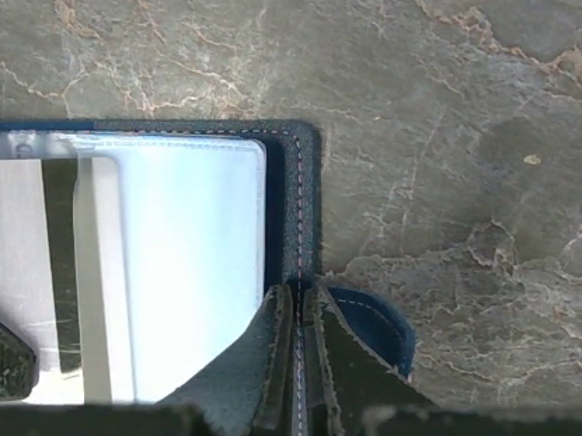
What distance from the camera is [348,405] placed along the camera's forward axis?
77 millimetres

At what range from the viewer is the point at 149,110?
15.7cm

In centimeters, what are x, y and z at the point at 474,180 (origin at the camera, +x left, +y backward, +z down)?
(-4.3, -14.2, -0.9)

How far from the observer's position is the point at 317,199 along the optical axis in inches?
5.95

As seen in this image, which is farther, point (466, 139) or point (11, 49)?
point (11, 49)

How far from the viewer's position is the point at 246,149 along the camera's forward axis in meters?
0.149

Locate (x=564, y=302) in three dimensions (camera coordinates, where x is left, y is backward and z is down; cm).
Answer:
(-6.5, -14.2, 2.0)

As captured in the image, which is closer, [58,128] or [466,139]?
[466,139]

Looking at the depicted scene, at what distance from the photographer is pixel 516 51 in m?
0.136

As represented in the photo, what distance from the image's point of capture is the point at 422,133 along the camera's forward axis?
0.143 m

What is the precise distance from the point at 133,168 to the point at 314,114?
0.048 metres

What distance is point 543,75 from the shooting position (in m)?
0.135

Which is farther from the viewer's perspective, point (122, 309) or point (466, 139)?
point (122, 309)

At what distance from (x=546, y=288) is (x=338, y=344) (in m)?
0.066

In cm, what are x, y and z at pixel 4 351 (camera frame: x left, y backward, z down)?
(7.3, -15.5, 3.4)

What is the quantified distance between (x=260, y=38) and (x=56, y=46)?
0.181 ft

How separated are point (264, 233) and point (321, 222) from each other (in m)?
0.015

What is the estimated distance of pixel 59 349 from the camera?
163mm

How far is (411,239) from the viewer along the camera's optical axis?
148 mm

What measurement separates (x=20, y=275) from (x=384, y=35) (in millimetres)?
111

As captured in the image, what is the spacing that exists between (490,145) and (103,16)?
10.1 centimetres
